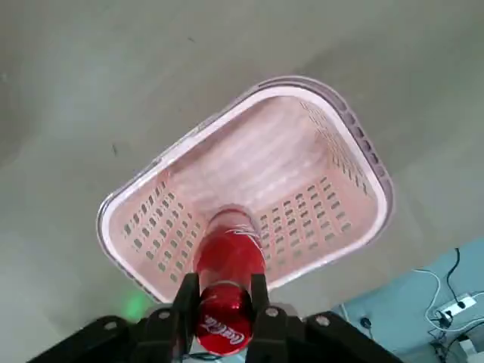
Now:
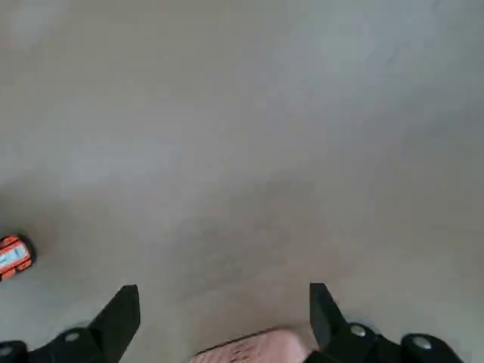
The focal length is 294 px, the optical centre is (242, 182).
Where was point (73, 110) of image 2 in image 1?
out of view
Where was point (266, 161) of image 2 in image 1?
out of view
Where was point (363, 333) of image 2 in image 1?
on the gripper
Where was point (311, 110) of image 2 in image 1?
out of view
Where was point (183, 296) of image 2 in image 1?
[141, 76]
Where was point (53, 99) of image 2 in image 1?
out of view
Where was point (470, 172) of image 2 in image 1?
out of view
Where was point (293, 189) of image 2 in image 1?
out of view
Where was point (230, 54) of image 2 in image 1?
out of view
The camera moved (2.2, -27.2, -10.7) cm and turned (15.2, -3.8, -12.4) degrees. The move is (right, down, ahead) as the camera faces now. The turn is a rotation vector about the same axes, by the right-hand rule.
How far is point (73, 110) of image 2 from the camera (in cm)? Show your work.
Match in image 1: out of view, so can't triangulate
Depth by eye ≈ 50.9 cm
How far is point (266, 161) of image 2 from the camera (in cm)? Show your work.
Match in image 1: out of view, so can't triangulate
Depth by eye ≈ 47.0 cm
